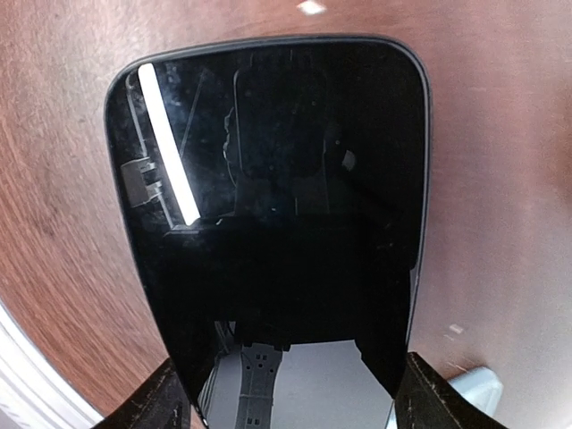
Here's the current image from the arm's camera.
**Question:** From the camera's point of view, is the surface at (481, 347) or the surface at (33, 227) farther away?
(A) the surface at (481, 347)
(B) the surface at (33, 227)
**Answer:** A

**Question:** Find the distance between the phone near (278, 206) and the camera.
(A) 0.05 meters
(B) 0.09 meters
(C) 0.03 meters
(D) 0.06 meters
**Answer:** D

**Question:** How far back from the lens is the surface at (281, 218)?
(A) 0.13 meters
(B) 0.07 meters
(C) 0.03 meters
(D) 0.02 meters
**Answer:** B

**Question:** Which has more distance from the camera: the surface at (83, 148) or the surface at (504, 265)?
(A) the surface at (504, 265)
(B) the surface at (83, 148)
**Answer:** A

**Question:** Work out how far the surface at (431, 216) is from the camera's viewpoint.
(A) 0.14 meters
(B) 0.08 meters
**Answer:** B

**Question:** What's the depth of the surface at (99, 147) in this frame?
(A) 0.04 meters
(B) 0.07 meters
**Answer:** B

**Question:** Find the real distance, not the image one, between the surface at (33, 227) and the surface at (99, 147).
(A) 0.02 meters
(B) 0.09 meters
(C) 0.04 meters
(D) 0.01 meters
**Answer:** C

